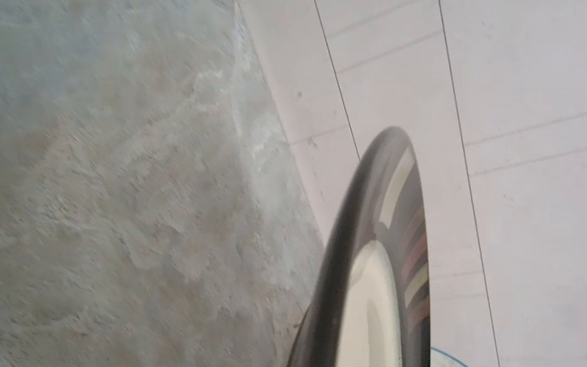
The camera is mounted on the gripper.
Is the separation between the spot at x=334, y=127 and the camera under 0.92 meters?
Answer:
Yes
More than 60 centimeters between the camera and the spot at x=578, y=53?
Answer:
No
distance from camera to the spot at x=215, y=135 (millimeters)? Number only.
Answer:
387
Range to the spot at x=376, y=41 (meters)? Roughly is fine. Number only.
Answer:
0.51
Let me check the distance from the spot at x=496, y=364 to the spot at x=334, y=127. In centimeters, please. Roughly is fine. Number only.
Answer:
43
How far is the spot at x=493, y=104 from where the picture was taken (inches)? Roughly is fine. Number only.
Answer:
20
